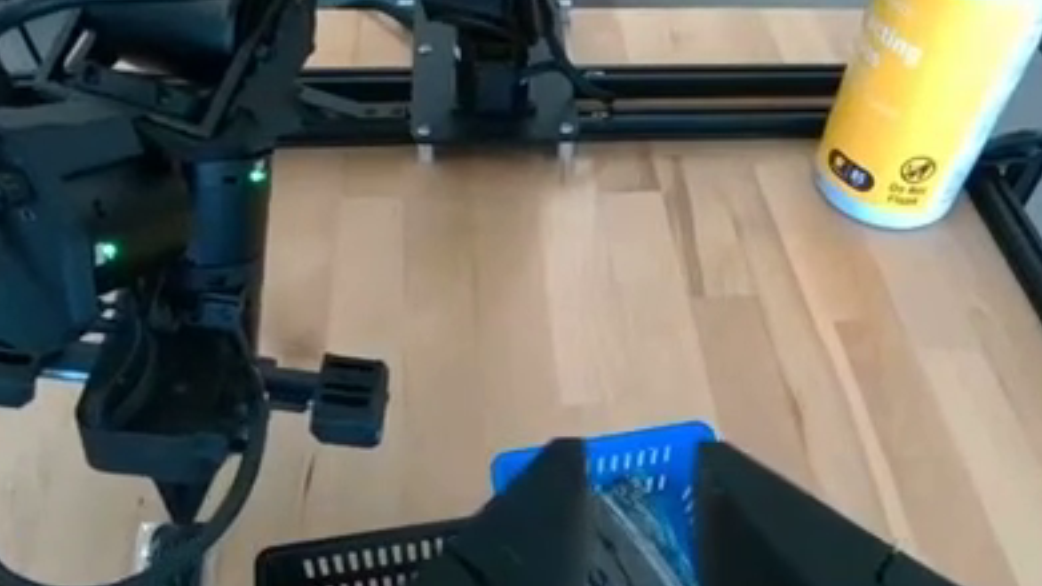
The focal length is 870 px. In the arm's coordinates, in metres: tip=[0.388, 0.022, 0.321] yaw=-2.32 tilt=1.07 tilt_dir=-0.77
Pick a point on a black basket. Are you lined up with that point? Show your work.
Black basket: at (323, 576)
Going straight down, the gripper lands: below the picture
Error right in the picture ≈ -0.116 m
Error up in the picture ≈ 0.123 m
Picture right, in the arm's axes = (cos(yaw), sin(yaw)) = (cos(-2.32), sin(-2.32)) = (-0.681, -0.732)
Picture up, in the arm's axes = (-sin(yaw), cos(yaw)) = (0.732, -0.681)
Move = error right · picture right + error up · picture up = -0.116 · (-0.681, -0.732) + 0.123 · (0.732, -0.681) = (0.169, 0.001) m
Target = tip + move = (0.388, 0.022) + (0.169, 0.001) = (0.557, 0.023) m
Distance to move = √(0.169² + 0.001²) = 0.169 m
Lined up (within 0.02 m)? 0.169 ≥ 0.02, so no
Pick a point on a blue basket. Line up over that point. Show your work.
Blue basket: at (651, 454)
Going straight down, the gripper lands: below the picture
Error right in the picture ≈ 0.044 m
Error up in the picture ≈ 0.188 m
Picture right, in the arm's axes = (cos(yaw), sin(yaw)) = (cos(-2.32), sin(-2.32)) = (-0.681, -0.732)
Picture up, in the arm's axes = (-sin(yaw), cos(yaw)) = (0.732, -0.681)
Move = error right · picture right + error up · picture up = 0.044 · (-0.681, -0.732) + 0.188 · (0.732, -0.681) = (0.108, -0.160) m
Target = tip + move = (0.388, 0.022) + (0.108, -0.160) = (0.496, -0.138) m
Distance to move = √(0.108² + (-0.160)²) = 0.193 m
Already lined up (within 0.02 m)? 0.193 ≥ 0.02, so no
